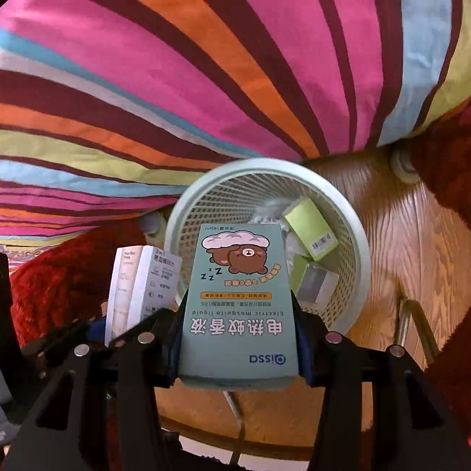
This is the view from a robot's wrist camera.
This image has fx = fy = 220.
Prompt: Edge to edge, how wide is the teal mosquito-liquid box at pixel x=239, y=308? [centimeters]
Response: 4.6 cm.

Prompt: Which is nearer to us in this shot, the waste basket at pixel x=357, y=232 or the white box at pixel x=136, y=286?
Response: The white box.

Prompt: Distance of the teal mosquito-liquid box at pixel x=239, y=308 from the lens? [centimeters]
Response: 9.0 cm.

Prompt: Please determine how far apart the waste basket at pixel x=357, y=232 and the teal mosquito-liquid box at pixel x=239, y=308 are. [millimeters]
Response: 156 mm.

